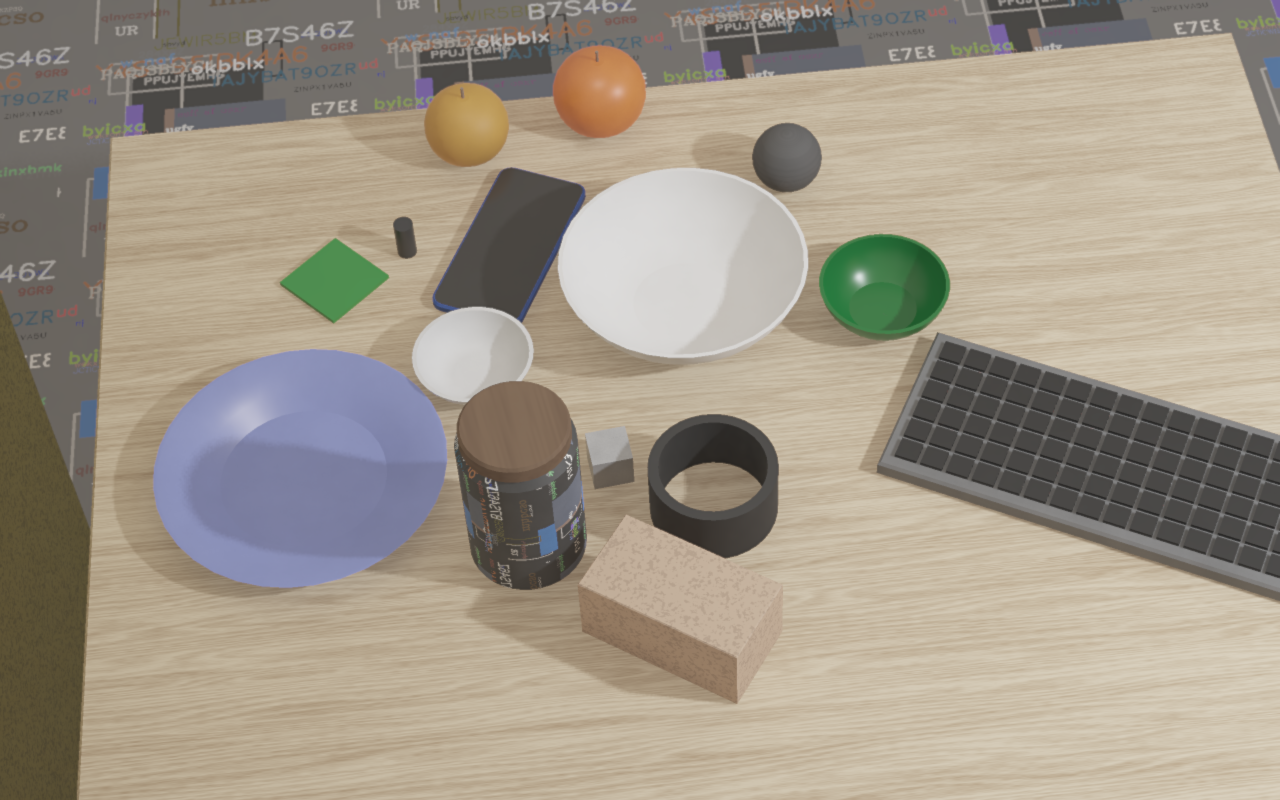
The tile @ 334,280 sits 187 cm from the camera.
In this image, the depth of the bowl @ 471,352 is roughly 182 cm.
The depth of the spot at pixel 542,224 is 189 cm.
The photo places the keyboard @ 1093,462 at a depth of 173 cm.
